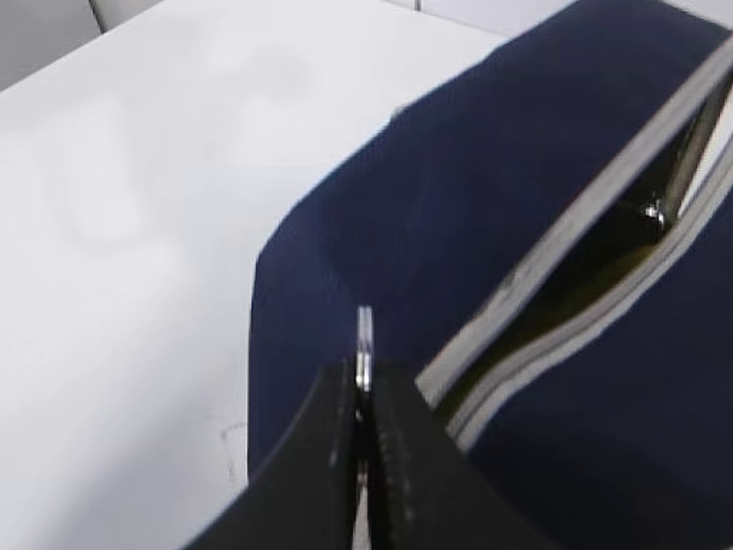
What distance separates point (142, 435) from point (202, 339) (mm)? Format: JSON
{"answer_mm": 68}
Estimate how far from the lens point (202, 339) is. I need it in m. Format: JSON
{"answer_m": 0.434}
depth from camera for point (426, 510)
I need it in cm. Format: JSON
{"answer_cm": 7.6}
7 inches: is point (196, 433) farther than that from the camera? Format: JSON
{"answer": true}
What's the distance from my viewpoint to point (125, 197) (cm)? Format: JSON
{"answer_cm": 53.1}
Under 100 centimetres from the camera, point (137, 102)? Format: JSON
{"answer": true}
